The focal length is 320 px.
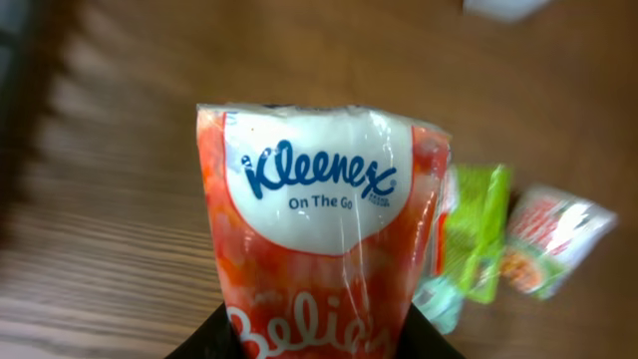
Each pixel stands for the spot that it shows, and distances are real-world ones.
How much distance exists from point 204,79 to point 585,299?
56.6 cm

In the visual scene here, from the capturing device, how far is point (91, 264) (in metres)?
0.277

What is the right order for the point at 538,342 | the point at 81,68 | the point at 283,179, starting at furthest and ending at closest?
the point at 538,342 > the point at 81,68 > the point at 283,179

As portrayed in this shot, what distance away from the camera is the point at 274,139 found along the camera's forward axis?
65 mm

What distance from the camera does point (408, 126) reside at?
7.0 centimetres

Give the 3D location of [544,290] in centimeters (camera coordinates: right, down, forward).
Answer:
(24.0, 11.7, 34.2)

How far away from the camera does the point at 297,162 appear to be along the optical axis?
6.5cm

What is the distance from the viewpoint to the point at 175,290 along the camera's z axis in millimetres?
298

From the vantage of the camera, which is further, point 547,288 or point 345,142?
point 547,288

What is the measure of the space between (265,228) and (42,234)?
0.299 metres

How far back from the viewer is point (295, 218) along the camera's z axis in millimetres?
65

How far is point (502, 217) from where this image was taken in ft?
1.114

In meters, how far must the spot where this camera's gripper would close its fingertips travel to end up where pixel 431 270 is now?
0.275

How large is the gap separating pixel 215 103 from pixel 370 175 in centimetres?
26.1

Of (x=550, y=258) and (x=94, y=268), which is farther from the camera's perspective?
(x=550, y=258)

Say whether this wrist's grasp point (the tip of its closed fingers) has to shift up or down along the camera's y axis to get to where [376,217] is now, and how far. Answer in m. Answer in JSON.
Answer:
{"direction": "up", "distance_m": 0.026}

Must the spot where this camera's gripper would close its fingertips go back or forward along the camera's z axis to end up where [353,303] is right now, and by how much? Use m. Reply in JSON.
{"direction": "back", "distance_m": 0.029}

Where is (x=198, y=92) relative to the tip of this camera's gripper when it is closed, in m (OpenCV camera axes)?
(-0.108, -0.113, 0.195)

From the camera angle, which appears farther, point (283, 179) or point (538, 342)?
point (538, 342)

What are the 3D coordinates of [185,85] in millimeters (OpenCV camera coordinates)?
(-120, -85, 287)

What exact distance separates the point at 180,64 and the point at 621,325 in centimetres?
67.8

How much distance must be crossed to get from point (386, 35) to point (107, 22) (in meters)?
0.257

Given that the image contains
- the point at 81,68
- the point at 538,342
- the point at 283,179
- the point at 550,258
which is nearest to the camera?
the point at 283,179

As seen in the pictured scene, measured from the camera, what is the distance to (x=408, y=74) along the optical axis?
0.347 metres

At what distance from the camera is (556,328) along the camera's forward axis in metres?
0.439

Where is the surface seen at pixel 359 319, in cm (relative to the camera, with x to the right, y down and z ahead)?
(0.8, 2.9, 6.6)

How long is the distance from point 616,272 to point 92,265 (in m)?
0.656
